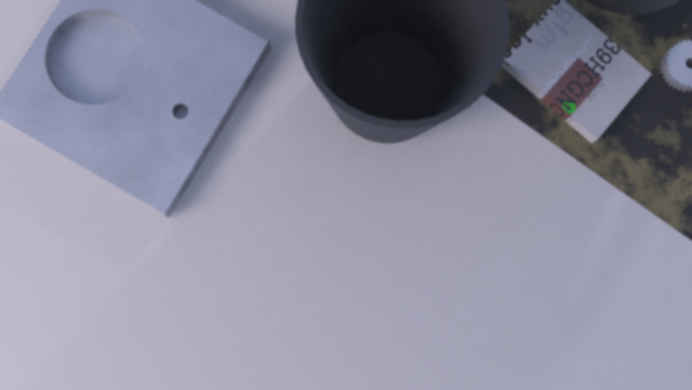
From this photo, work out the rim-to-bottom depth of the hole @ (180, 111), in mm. 9 mm.
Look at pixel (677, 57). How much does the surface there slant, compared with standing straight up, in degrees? 90°.
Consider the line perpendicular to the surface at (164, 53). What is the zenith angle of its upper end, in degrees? 0°.
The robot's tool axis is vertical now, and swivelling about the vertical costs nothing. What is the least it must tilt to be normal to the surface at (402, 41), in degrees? 1°.
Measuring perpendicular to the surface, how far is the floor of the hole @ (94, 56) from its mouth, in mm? 9 mm.
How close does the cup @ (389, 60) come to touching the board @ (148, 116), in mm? 31 mm.
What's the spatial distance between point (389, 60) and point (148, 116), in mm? 124 mm.
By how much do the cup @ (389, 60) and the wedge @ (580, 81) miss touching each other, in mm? 27 mm.
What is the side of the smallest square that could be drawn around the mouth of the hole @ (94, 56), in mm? 49 mm.
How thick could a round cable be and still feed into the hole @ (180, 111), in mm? 8 mm.
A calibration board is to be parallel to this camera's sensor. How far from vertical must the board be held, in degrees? 82°.
